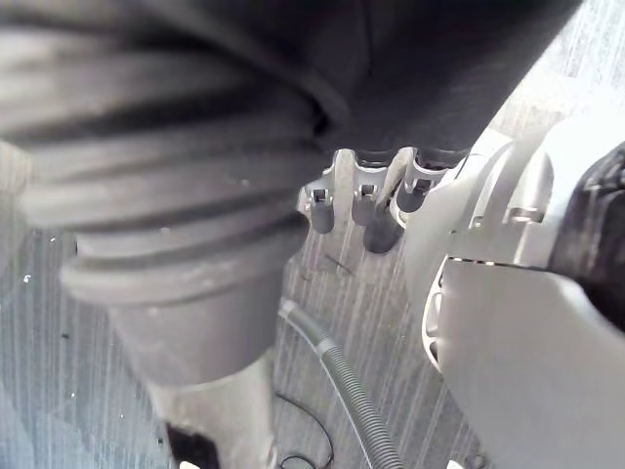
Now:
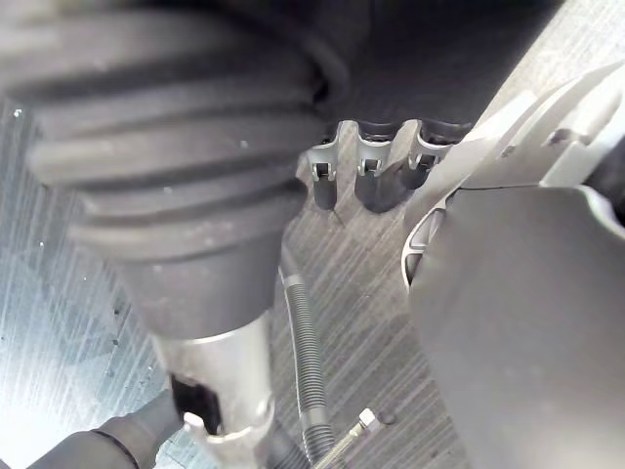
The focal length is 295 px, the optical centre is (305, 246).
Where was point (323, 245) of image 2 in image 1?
[341, 300]
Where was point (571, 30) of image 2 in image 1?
hidden
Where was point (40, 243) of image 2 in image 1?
[70, 390]
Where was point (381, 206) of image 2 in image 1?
[383, 245]
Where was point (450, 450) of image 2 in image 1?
out of view
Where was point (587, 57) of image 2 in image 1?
hidden
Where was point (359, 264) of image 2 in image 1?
[382, 306]
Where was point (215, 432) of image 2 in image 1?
out of view
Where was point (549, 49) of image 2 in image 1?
hidden
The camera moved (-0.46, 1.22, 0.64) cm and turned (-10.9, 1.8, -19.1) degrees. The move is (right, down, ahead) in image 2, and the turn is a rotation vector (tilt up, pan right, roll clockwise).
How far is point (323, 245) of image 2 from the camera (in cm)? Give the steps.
In image 1: (341, 300)
Lens distortion: small
Without the rotation = (341, 300) rotated by (10.9, -1.8, 19.1) degrees = (321, 251)
Parallax in y = 251 - 245 = 6 px, too small to triangulate
Depth ≈ 61.6 cm
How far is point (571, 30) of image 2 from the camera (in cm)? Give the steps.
In image 1: hidden, so can't triangulate
Depth ≈ 44.1 cm
